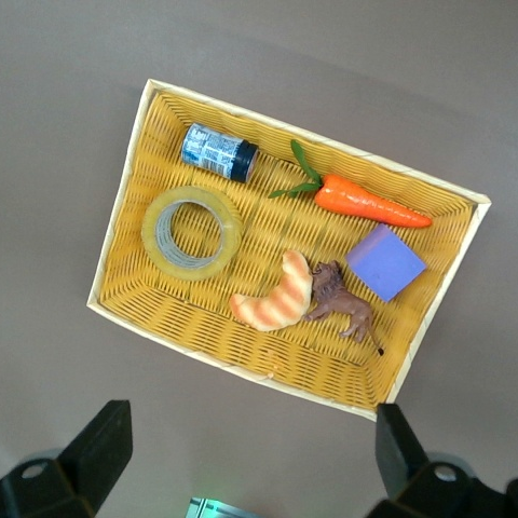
How far back from the lens is the tape? Report lengths in inches. Just the number. Answer: 21
what length is the jar
Report lengths in inches. Just the number. Answer: 3
Range to the croissant? Report lengths in inches. Just the number. Answer: 20
Kindly provide the distance between the croissant at (277, 297) and the jar at (218, 152). Report lengths in inches. Just the number. Answer: 7
Could a parallel gripper set to 3 inches close around the jar? Yes or no? Answer: yes
